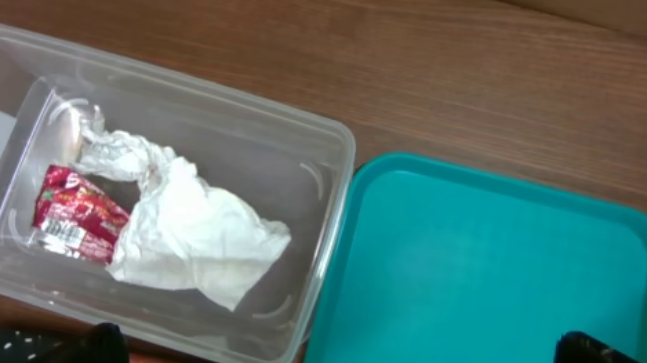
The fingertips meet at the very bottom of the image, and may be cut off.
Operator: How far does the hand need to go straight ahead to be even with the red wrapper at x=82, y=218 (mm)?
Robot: 261 mm
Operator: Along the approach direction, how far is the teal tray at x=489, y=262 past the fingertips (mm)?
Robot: 271 mm
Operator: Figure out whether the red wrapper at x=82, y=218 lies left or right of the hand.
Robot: left
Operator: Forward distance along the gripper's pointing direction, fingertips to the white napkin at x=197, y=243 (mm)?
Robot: 247 mm
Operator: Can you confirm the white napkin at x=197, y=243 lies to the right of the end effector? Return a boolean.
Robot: false
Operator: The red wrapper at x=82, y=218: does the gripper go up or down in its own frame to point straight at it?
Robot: down
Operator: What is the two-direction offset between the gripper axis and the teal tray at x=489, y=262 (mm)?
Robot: right by 135 mm, down by 170 mm
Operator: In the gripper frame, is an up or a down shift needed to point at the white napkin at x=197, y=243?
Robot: down
